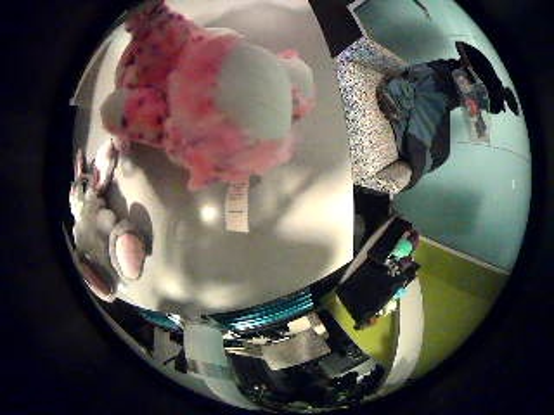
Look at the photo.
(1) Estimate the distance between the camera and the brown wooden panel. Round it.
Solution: No brown wooden panel in view, so I can't say.
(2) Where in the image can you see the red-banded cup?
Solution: I can't spot any red-banded cup.
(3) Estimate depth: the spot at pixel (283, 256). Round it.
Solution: In camera coordinates, the spot at pixel (283, 256) has a depth of 14 centimetres.
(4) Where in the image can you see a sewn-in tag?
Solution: (236, 206)
